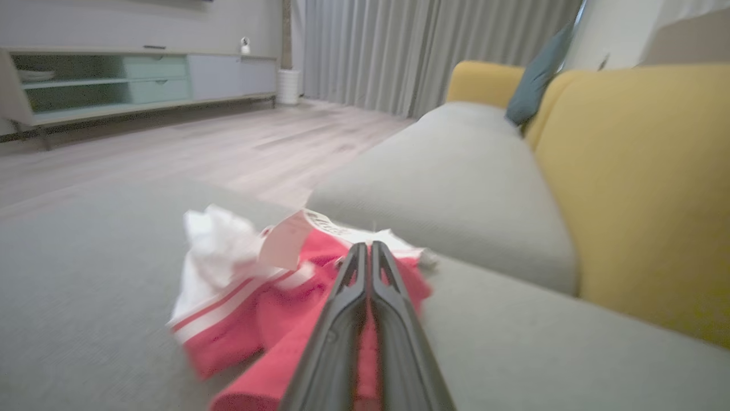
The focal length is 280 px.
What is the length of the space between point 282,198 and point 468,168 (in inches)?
33.03

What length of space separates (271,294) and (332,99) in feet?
13.265

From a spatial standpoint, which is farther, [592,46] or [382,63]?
[382,63]

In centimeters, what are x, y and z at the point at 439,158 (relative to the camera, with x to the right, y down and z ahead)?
(20.5, -19.3, 78.0)

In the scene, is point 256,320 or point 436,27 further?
point 436,27

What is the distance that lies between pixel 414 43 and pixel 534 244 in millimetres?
3387

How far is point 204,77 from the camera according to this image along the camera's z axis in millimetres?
2148

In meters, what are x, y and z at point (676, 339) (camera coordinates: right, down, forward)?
(0.361, 0.130, 0.307)

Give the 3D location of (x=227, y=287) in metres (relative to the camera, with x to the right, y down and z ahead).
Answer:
(-0.102, 0.044, 0.208)

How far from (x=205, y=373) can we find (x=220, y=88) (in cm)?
271.1

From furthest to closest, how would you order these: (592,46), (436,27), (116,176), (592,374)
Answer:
(436,27), (592,46), (116,176), (592,374)

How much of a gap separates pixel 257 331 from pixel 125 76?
2.266m

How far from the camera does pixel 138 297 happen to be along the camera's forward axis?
253 mm

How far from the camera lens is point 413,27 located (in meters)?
3.095

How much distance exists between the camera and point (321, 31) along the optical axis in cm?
349.5

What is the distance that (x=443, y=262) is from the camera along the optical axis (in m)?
0.370

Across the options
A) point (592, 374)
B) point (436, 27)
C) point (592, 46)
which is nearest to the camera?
point (592, 374)

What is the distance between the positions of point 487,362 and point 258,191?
4.100 feet

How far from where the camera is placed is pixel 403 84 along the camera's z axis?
339.6 centimetres

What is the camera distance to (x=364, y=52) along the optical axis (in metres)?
3.420

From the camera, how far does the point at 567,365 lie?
0.243m

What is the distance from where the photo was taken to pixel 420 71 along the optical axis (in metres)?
3.286

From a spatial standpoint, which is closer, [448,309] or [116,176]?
[448,309]
